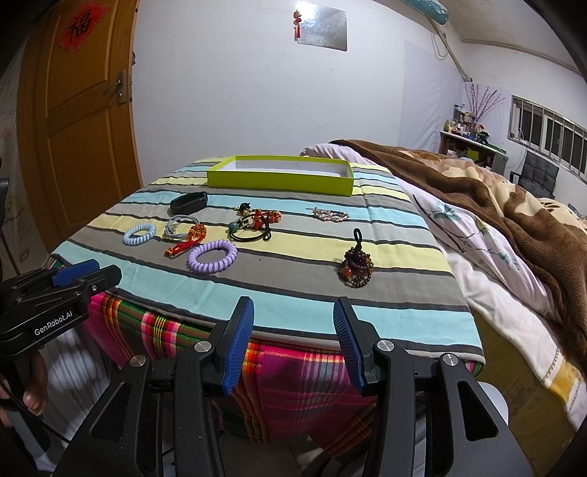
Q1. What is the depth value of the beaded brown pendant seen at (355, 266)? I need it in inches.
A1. 8.1 in

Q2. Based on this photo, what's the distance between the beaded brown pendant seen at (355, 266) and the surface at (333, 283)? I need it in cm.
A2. 2.6 cm

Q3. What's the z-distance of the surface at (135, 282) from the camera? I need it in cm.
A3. 18.9 cm

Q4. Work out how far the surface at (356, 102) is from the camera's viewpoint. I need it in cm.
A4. 143.5 cm

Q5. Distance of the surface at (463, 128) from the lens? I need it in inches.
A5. 67.5 in

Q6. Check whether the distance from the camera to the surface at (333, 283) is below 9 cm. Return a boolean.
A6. false

